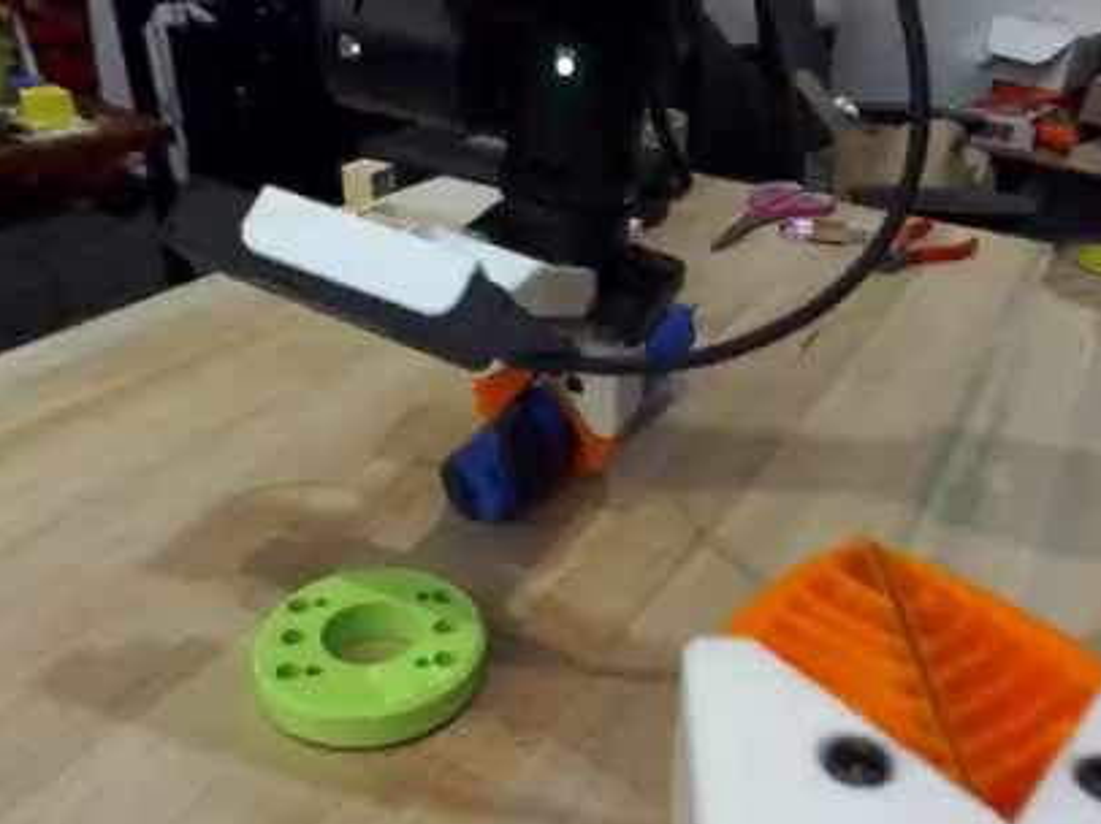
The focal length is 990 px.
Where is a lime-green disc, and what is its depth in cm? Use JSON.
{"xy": [370, 646], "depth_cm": 40.3}
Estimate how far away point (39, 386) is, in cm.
57.6
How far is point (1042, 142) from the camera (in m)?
2.081
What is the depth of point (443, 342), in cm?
31.7
